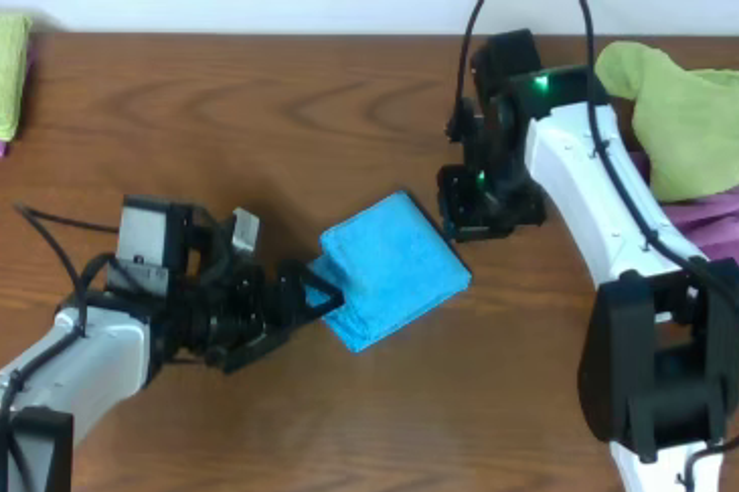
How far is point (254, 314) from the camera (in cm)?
79.8
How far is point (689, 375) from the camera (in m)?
0.63
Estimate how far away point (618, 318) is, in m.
0.59
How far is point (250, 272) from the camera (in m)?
0.80
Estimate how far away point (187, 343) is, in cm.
78.3
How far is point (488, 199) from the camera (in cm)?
86.1
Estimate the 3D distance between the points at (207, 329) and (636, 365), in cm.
35.8
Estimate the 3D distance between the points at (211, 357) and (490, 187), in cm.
30.0
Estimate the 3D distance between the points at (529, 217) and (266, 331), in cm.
29.3
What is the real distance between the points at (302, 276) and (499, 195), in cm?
19.6
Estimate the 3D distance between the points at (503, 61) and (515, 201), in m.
0.12
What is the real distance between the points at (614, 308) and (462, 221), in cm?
31.6
